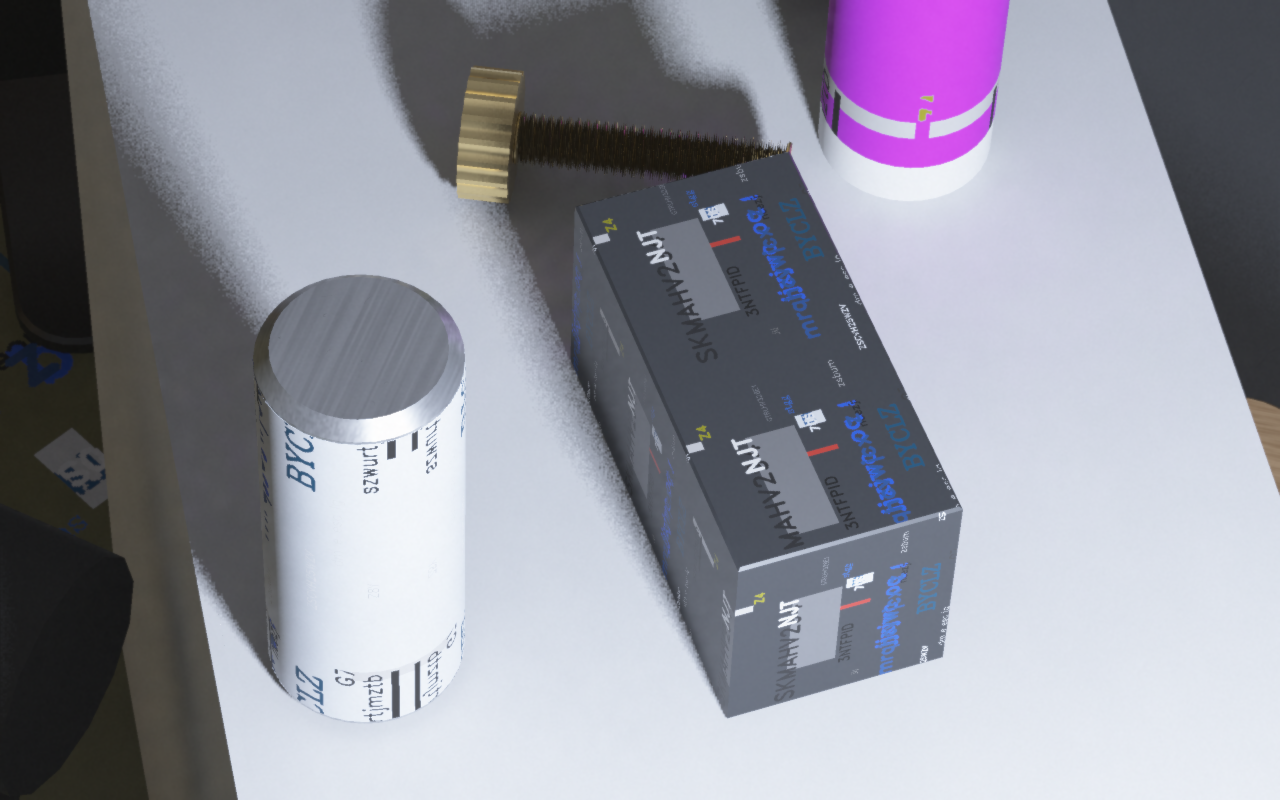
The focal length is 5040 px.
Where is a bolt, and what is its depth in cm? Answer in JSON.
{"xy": [533, 140], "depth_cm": 144.3}
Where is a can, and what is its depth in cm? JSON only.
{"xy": [362, 495], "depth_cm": 126.2}
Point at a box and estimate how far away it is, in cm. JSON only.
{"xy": [762, 434], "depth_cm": 132.5}
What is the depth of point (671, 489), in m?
1.35
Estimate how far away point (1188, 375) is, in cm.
142.9
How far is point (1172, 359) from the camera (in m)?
1.43
